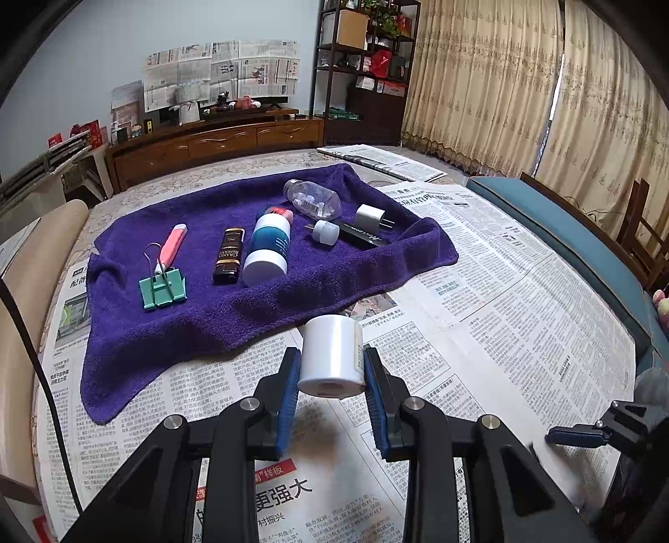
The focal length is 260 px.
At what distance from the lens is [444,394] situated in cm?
16.3

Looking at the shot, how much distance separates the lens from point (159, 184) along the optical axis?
1.324ft

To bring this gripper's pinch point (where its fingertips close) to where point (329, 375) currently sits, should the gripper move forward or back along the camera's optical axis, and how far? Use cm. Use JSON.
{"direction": "back", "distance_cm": 3.3}

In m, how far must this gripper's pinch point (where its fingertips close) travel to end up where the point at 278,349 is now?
0.062

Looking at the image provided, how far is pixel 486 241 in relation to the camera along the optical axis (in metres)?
0.324

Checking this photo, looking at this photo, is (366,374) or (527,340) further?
(527,340)

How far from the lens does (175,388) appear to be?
14.6 centimetres

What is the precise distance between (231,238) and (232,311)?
0.375ft

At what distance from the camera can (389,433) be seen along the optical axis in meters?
0.069

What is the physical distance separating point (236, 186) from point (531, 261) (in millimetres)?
437

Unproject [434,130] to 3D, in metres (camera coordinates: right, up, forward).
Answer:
(1.095, 1.702, 2.173)

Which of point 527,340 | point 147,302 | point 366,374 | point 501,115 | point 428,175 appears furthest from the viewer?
point 501,115

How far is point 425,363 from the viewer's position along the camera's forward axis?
0.182 m

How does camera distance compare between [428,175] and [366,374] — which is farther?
[428,175]

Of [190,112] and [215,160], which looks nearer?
[190,112]

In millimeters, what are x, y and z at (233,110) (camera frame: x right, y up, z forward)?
(-748, 1387, 1508)

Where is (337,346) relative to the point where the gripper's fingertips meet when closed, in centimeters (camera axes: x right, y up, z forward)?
(0.3, 1.2, -2.4)

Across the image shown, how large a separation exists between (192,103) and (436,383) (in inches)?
85.00

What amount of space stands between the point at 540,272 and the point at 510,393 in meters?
0.230

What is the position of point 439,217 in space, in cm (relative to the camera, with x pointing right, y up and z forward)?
(16.8, 11.4, 36.3)

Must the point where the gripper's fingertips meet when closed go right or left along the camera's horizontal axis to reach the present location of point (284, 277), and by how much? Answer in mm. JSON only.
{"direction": "left", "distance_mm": 32}

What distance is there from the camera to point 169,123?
1383 mm

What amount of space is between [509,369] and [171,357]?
27.2 cm

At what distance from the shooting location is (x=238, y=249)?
23.7 centimetres

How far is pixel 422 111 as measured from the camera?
2149mm

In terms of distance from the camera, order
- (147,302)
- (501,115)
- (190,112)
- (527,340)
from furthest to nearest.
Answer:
1. (501,115)
2. (190,112)
3. (527,340)
4. (147,302)

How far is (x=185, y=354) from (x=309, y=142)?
2.332 metres
